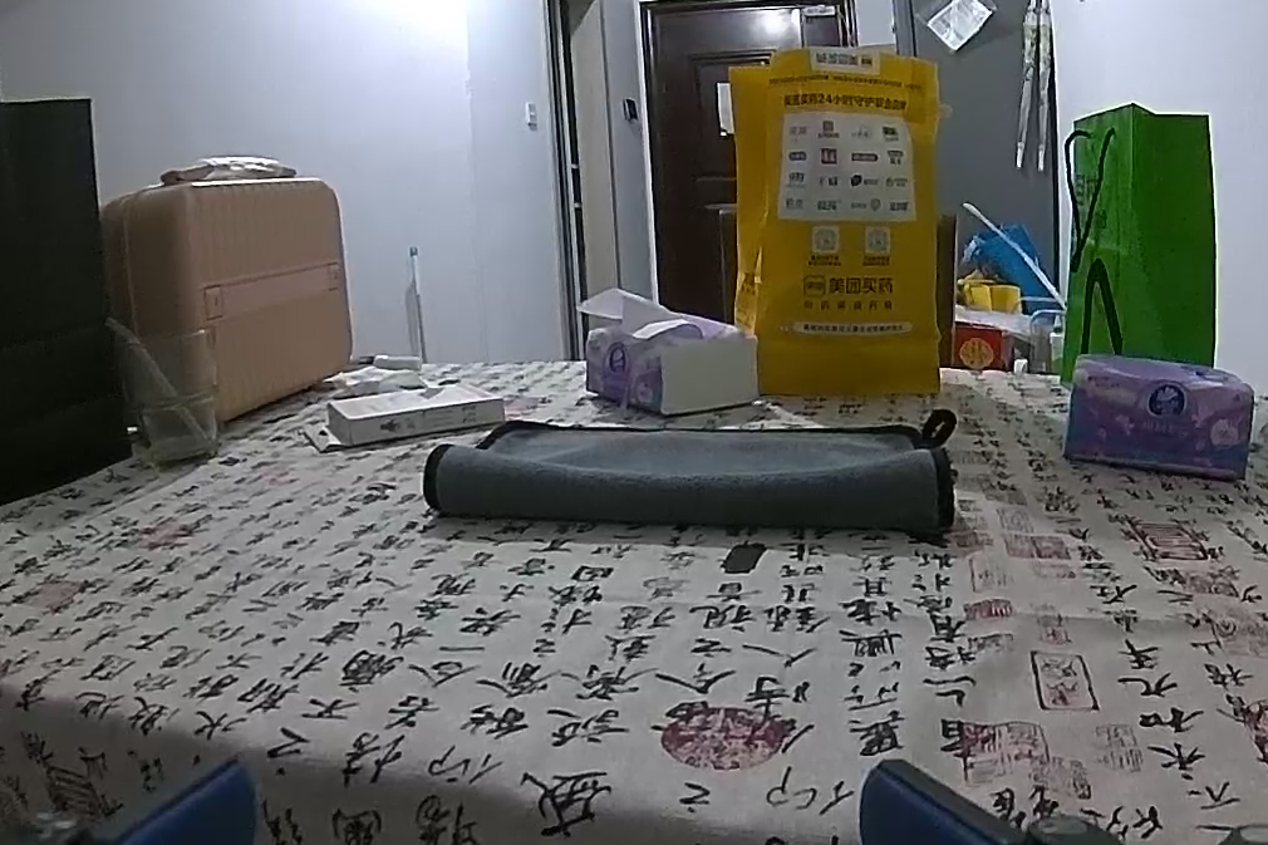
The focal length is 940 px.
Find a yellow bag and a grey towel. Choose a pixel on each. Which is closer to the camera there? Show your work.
Yellow bag: at (834, 131), depth ≈ 69.4 cm
Grey towel: at (534, 471), depth ≈ 51.4 cm
Compare the depths: 51.4 < 69.4
Closer to the camera: grey towel
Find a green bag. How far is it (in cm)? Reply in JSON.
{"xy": [1140, 171], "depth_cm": 61.0}
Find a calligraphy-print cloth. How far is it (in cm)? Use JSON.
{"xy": [561, 771], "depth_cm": 28.5}
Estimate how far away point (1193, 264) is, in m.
0.620
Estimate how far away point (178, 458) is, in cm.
72.6
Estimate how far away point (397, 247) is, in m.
3.171
